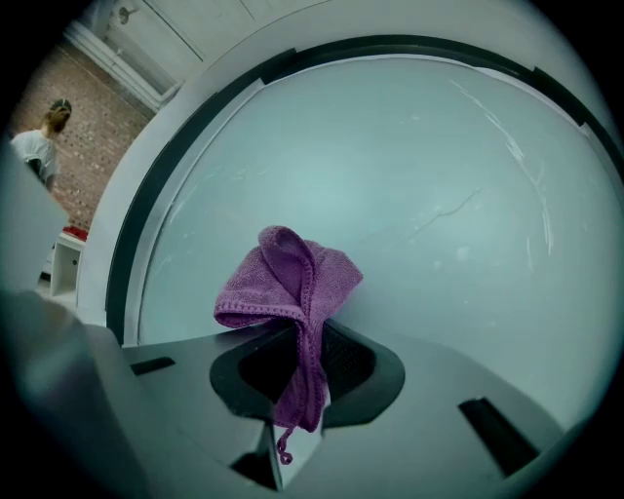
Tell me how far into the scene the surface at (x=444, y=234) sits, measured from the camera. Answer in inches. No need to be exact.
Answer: 4 in
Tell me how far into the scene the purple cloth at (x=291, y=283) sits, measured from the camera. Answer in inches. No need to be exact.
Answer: 4 in
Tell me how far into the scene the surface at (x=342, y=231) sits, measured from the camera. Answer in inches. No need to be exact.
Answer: 5 in
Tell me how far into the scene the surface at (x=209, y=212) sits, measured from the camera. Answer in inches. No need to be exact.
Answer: 9 in
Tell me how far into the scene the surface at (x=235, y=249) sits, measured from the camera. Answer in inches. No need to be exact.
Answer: 7 in
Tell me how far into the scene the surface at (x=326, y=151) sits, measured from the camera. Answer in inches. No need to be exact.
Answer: 7 in
